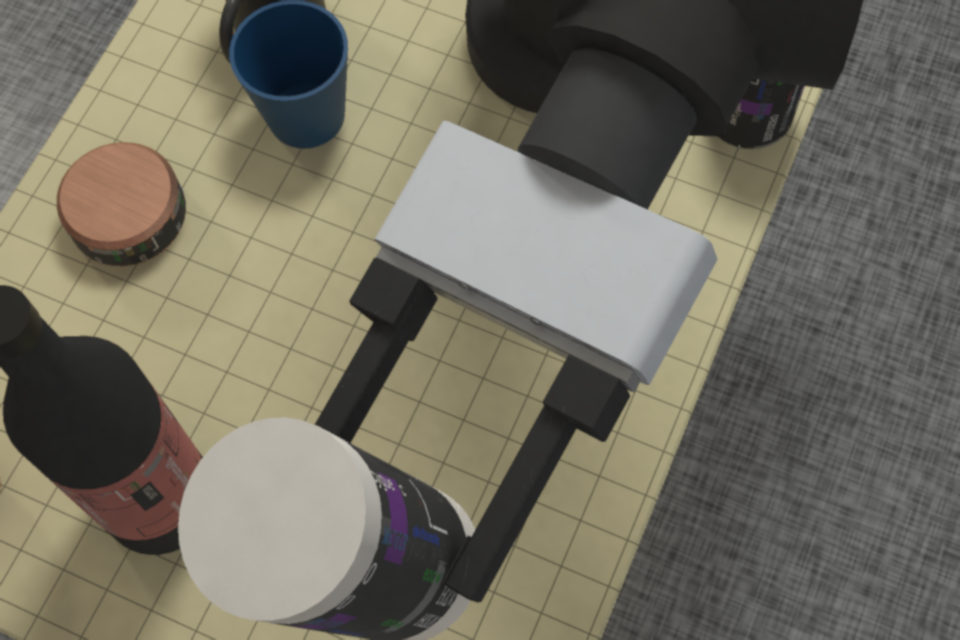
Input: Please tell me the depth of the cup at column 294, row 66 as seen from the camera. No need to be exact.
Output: 100 cm
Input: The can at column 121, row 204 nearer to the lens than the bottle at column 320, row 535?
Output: no
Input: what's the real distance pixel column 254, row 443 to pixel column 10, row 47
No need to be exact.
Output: 156 cm
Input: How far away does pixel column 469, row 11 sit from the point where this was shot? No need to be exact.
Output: 100 cm
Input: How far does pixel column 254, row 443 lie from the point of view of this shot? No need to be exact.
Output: 46 cm
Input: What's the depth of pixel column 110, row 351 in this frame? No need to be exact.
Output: 71 cm
